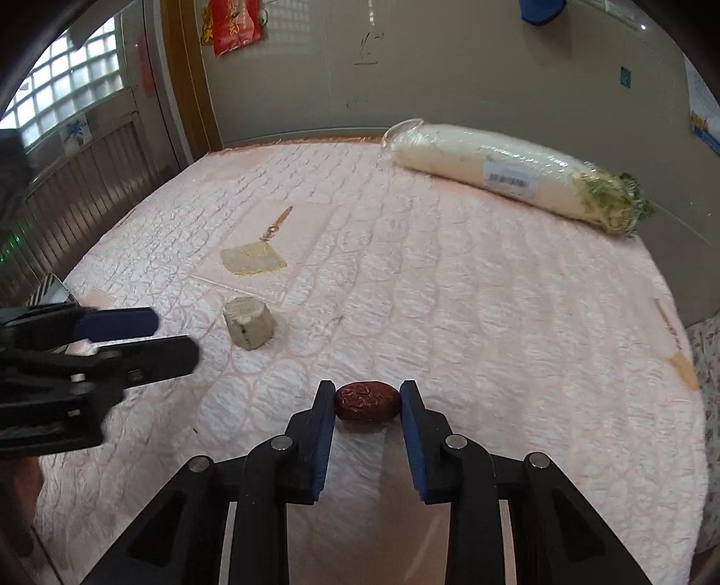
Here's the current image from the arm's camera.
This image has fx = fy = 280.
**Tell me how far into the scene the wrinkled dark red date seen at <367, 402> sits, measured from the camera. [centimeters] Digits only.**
11.1

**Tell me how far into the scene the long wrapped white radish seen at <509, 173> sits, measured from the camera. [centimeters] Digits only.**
22.1

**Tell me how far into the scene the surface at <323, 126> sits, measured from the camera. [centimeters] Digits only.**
54.2

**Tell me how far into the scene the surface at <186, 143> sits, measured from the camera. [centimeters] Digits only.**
53.7

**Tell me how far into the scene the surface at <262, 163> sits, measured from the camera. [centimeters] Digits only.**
38.1

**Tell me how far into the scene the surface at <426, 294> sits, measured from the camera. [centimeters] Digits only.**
17.4

